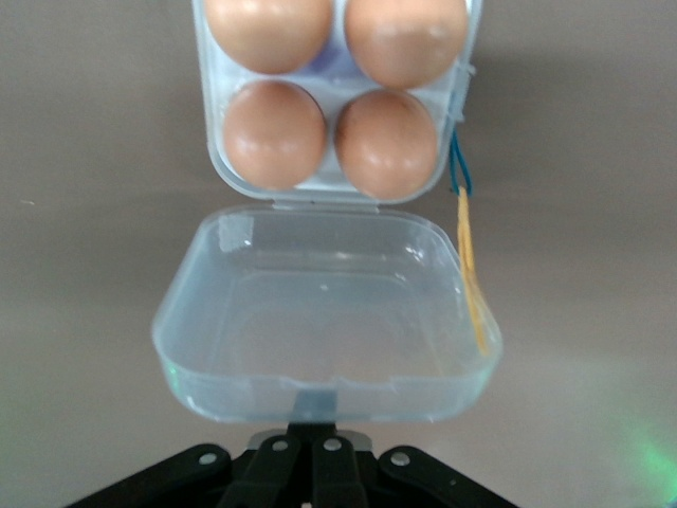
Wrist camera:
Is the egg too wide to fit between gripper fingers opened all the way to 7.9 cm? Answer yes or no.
No
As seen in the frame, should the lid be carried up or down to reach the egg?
Up
